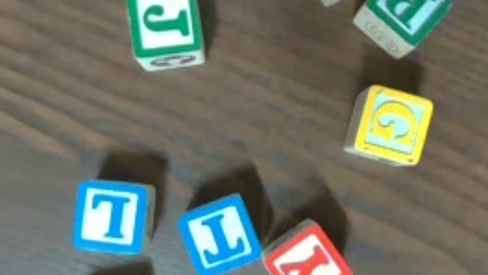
Considering the location of the red-faced cube at pixel (307, 266), what displacement along the camera's left/right, up/down and forward/back would the yellow cube at pixel (394, 115) need to reach it? Measure in mm. Use signs: + is right and down and forward.
Answer:
(-39, 67, 1)
Is the yellow cube at pixel (394, 115) narrower than a width of 20 mm? True or false?
Answer:
false
